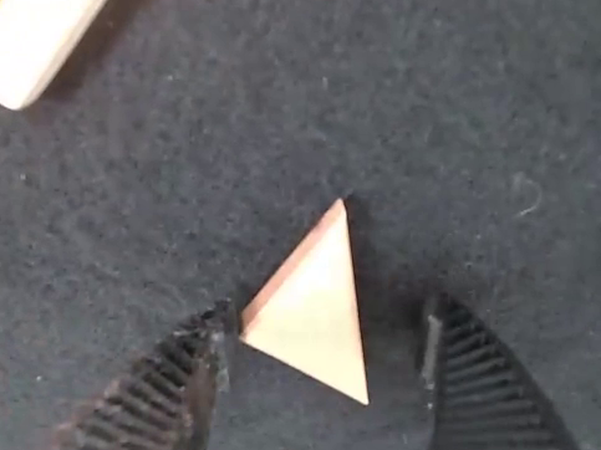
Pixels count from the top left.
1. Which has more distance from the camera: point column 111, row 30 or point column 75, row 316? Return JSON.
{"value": "point column 75, row 316"}
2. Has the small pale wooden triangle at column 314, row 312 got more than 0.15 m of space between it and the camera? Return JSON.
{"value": false}
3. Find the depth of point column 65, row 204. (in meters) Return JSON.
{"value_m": 0.111}
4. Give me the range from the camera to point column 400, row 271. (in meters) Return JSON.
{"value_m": 0.117}
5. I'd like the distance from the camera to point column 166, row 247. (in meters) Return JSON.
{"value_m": 0.115}
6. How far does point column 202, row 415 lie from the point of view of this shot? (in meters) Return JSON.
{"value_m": 0.099}
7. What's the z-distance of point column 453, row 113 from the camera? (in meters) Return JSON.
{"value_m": 0.102}
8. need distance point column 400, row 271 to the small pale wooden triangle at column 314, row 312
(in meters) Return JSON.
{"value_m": 0.020}
